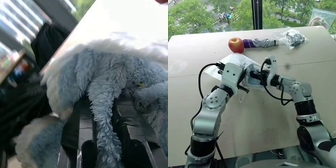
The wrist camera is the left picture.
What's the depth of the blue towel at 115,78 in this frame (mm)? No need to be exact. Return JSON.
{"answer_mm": 75}

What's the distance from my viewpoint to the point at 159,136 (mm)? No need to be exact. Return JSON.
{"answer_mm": 79}

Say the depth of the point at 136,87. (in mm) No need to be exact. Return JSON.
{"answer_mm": 81}

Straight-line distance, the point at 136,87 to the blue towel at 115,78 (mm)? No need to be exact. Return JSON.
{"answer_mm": 16}

